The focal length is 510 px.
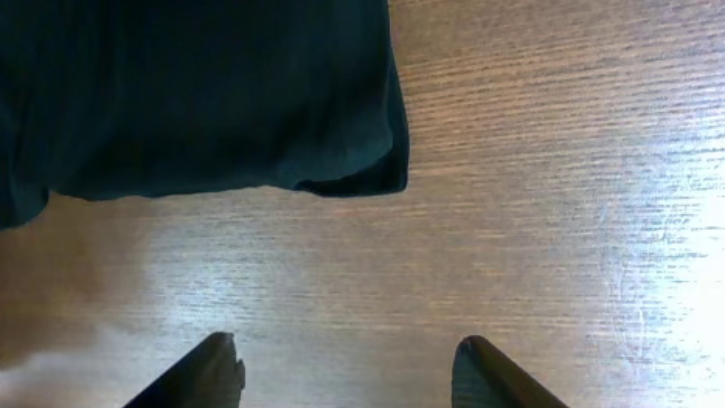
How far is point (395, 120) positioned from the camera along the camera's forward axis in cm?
17.8

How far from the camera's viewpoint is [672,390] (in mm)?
208

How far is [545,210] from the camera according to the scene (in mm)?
188

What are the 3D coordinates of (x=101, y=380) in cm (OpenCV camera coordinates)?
(-16.5, 11.2, 31.8)

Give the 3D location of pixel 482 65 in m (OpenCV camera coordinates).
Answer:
(0.040, -0.047, 0.170)

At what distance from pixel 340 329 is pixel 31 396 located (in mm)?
259

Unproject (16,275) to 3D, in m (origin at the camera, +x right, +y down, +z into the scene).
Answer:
(-0.207, 0.043, 0.295)

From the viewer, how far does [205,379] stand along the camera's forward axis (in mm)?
77

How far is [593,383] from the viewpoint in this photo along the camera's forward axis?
0.713 ft

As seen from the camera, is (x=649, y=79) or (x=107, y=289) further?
(x=107, y=289)

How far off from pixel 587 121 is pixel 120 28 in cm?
17.6

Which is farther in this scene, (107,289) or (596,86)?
(107,289)

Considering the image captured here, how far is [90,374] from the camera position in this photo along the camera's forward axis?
318mm

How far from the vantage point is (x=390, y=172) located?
0.613ft

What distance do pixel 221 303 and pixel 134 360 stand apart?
88 millimetres

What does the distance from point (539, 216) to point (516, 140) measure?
3.1 cm

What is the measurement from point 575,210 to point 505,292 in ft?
0.149

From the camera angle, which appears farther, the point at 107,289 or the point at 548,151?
the point at 107,289

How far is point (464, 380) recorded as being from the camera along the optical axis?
9.3 centimetres

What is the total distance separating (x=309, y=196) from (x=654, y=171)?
12.7cm

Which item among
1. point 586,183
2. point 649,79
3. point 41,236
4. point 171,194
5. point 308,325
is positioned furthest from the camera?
point 41,236

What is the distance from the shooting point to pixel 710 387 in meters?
0.203

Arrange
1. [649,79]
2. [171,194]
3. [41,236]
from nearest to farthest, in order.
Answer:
[649,79] → [171,194] → [41,236]
